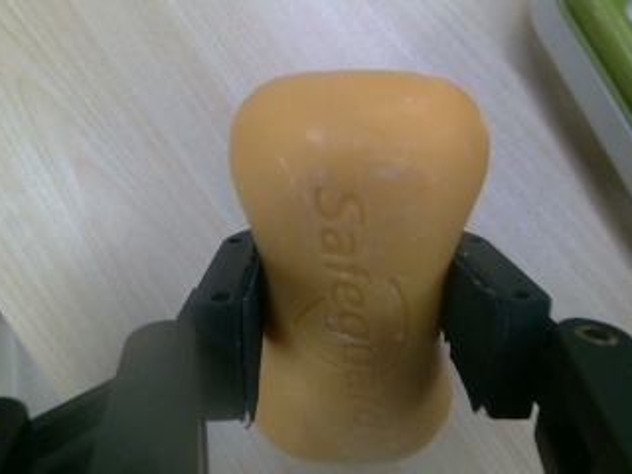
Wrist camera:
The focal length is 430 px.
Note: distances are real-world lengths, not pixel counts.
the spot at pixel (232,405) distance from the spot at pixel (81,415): 0.02 m.
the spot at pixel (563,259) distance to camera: 0.15 m.
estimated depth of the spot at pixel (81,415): 0.06 m.
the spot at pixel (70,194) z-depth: 0.18 m.
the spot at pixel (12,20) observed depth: 0.18 m.
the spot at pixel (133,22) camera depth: 0.17 m.
